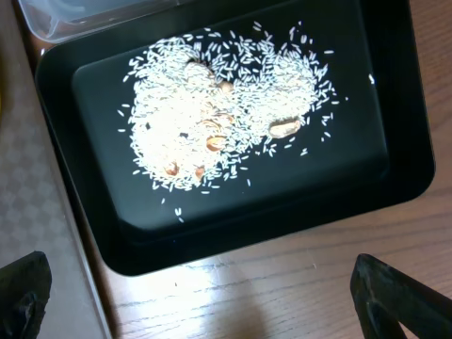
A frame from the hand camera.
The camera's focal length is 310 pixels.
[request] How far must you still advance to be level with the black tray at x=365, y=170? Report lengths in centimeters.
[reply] 17.6 cm
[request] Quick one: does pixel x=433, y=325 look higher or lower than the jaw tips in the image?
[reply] lower
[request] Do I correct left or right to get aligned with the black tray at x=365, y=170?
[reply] right
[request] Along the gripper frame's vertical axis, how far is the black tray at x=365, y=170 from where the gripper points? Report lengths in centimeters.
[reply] 4.4 cm down
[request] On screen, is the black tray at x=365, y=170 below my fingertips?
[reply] no
